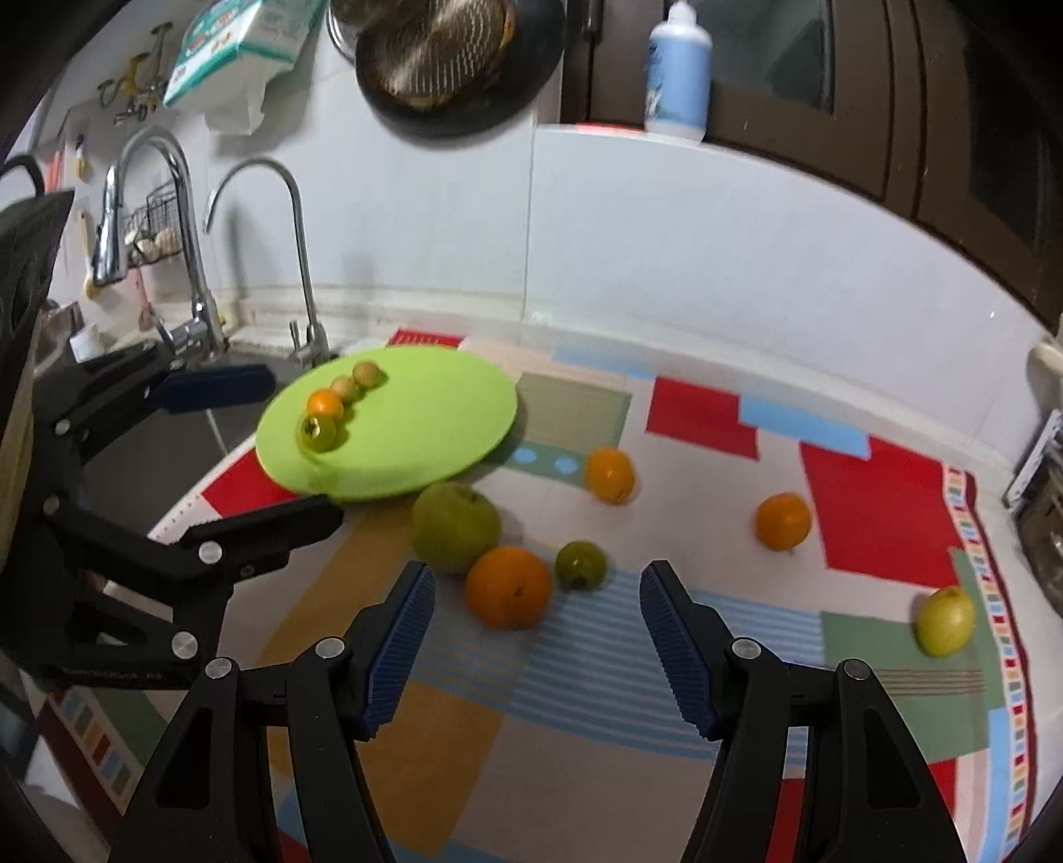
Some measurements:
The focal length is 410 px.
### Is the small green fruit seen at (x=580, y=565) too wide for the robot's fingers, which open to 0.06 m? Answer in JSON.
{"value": false}

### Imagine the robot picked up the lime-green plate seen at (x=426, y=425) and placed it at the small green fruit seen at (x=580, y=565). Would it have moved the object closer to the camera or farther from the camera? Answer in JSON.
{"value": "closer"}

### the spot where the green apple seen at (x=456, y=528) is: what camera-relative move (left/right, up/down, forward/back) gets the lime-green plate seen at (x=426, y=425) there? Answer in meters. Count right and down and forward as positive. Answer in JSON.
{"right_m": 0.049, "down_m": 0.060, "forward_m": -0.123}

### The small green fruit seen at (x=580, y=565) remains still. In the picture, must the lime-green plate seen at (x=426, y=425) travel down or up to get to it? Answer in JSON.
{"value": "down"}

